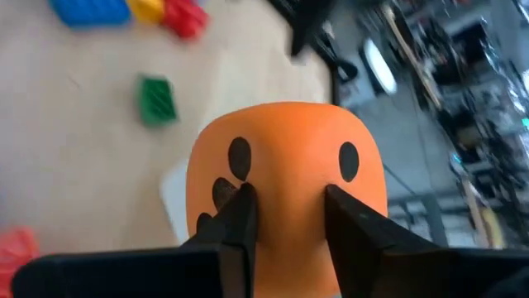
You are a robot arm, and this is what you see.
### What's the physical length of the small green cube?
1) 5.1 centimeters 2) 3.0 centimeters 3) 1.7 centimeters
1)

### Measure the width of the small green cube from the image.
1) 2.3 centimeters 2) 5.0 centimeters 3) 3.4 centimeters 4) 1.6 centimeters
3)

